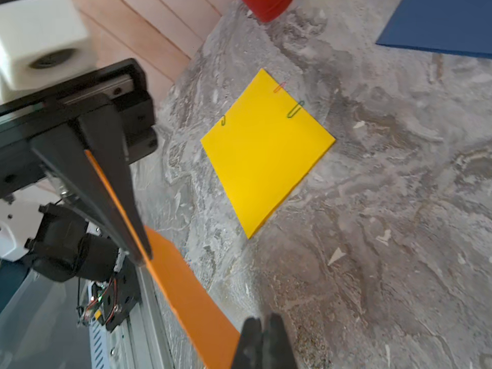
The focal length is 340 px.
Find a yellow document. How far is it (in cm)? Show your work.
Location: (266, 143)
Opposite edges: (225, 190), (300, 103)
Span in the image = sqrt((300 - 225)^2 + (190 - 103)^2) = 115 px
Real span: about 15.2 cm
Depth = focal length * real span / span in the image = 340 * 15.2 / 115 = 44.9 cm
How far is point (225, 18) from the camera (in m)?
0.736
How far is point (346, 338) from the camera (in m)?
0.288
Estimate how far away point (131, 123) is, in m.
0.220
